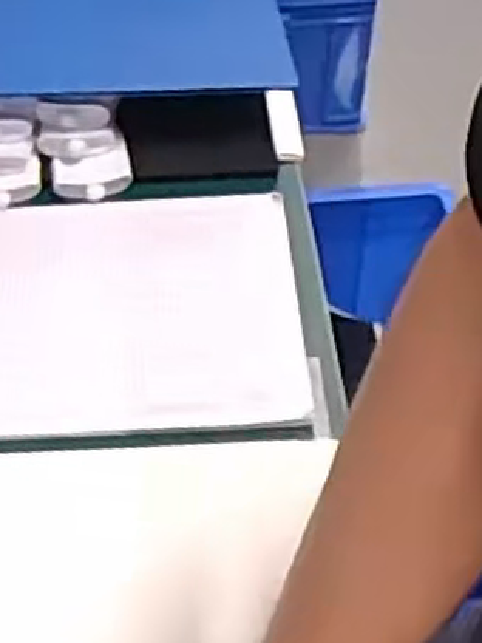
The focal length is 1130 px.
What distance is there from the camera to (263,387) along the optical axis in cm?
71.7

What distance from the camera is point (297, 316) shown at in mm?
766

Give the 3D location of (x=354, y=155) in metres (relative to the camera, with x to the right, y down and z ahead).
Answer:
(0.214, -0.313, 2.136)

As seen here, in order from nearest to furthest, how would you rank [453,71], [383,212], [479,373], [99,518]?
1. [479,373]
2. [99,518]
3. [383,212]
4. [453,71]

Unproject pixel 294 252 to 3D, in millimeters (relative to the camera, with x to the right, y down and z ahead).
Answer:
(38, -49, 807)

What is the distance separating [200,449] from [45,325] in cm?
14.2

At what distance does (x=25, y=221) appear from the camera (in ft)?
2.675

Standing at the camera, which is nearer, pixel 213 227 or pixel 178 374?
pixel 178 374

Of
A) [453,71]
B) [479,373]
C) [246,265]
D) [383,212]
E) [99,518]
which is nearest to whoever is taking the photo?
[479,373]

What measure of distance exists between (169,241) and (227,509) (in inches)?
8.17

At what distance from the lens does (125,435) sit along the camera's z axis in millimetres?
700

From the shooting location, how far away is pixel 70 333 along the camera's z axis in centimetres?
75.7

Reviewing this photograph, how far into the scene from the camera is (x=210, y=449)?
0.700 metres

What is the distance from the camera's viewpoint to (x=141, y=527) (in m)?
0.690

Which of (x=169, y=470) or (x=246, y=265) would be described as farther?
(x=246, y=265)

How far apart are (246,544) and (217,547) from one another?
0.018 meters

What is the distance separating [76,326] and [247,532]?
7.09 inches

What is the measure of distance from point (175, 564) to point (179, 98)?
343 millimetres

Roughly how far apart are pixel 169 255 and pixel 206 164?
90 millimetres

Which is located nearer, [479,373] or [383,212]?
[479,373]

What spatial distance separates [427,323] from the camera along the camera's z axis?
401 millimetres

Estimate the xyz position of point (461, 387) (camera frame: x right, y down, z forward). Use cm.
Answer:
(7.5, 2.2, 39.7)

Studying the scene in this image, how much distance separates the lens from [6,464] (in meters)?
0.691
